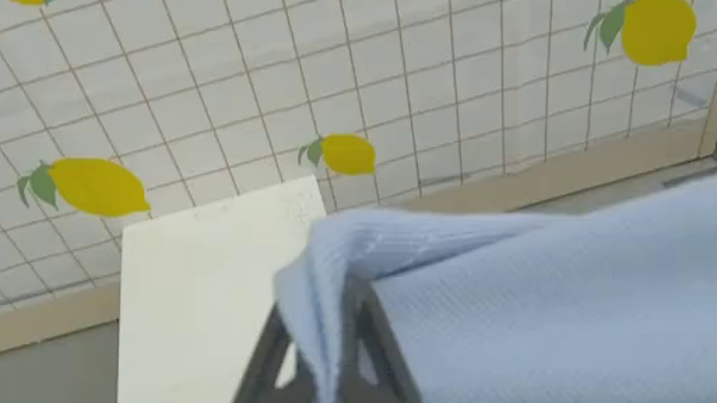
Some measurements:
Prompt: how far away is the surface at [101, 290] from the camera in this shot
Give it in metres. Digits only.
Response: 0.766

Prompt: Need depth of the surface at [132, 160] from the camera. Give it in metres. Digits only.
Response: 0.665

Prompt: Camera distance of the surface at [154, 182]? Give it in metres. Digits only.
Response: 0.690

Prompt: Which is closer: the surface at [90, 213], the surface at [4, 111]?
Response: surface at [4, 111]

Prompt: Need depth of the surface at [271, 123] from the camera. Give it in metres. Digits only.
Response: 0.680

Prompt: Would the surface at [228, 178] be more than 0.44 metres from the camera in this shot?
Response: Yes.

